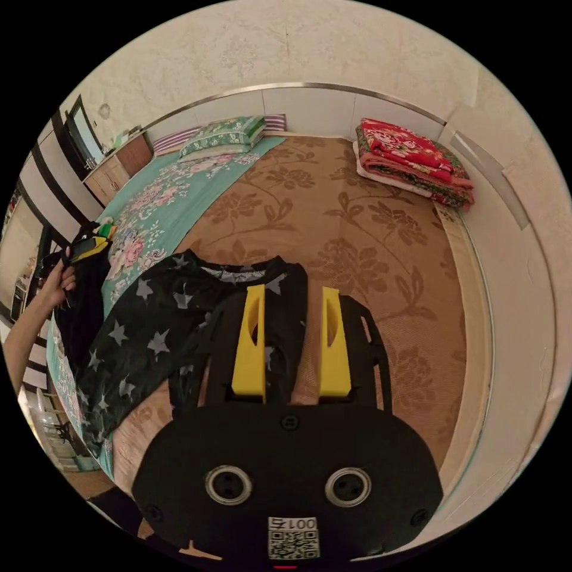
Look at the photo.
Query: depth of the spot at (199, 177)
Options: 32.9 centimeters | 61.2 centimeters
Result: 61.2 centimeters
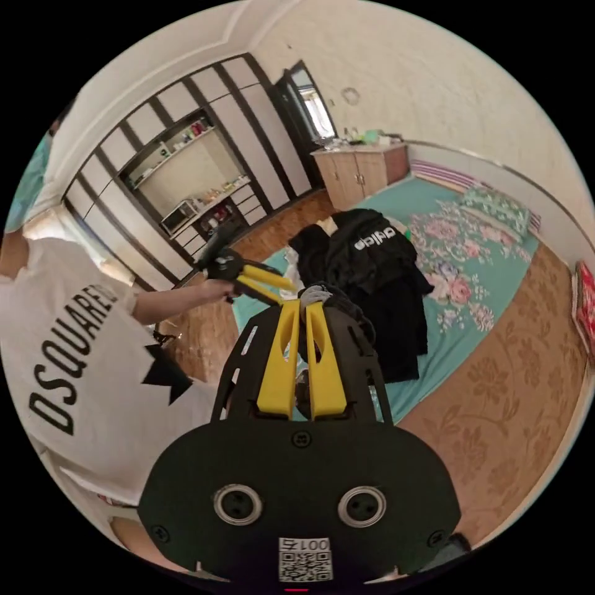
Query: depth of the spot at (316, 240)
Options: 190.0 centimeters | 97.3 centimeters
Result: 97.3 centimeters
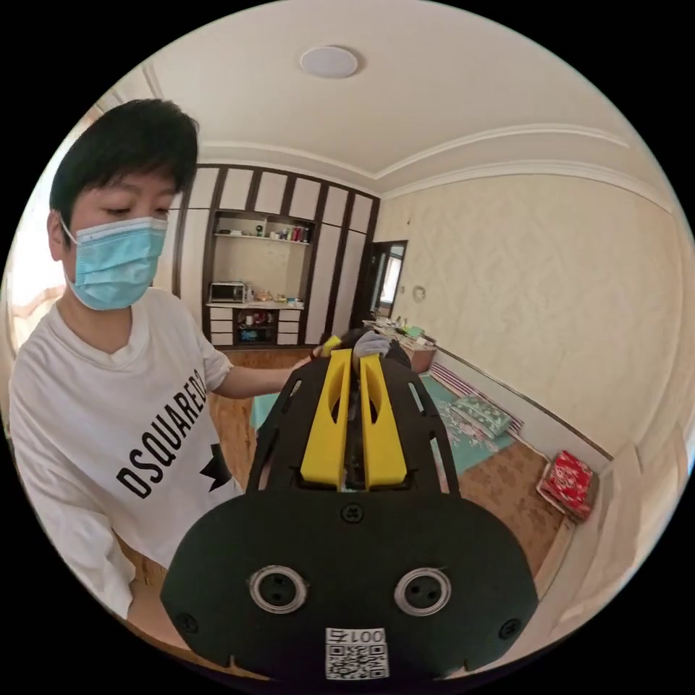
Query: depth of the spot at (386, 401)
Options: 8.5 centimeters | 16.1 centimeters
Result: 8.5 centimeters
